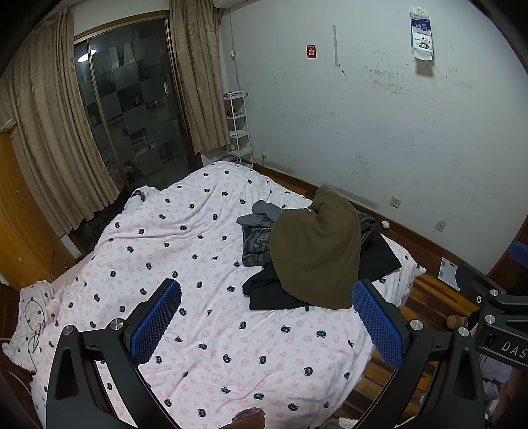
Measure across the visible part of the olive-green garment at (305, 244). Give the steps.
Actual span ≈ 33.2 cm
Opposite edges: (270, 242), (360, 249)
Apparent span = √((360 - 270)² + (249 - 242)²) = 90 px
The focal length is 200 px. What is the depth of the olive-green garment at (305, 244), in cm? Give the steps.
Distance from the camera = focal length × actual span / apparent span = 200 × 33.2 / 90 = 73.8 cm
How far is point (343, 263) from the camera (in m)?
0.664
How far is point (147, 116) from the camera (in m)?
1.635
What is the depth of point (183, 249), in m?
0.895
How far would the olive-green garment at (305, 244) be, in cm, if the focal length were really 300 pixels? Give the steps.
Distance from the camera = focal length × actual span / apparent span = 300 × 33.2 / 90 = 110.7 cm
